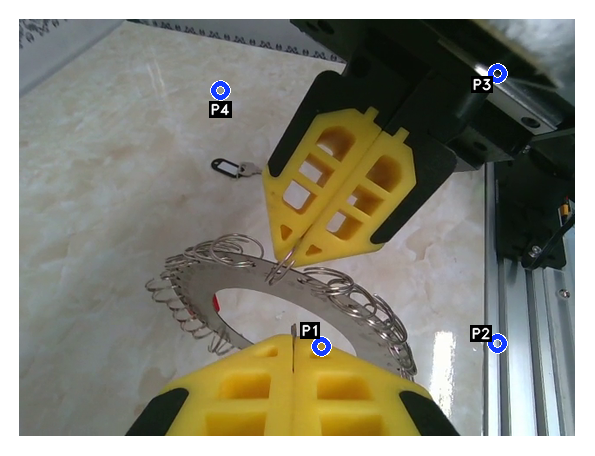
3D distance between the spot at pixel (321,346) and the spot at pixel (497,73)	9.7 centimetres
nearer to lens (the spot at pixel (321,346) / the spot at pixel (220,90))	The spot at pixel (321,346)
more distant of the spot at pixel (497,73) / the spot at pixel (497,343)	The spot at pixel (497,343)
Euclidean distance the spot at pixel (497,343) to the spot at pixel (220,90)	51.6 centimetres
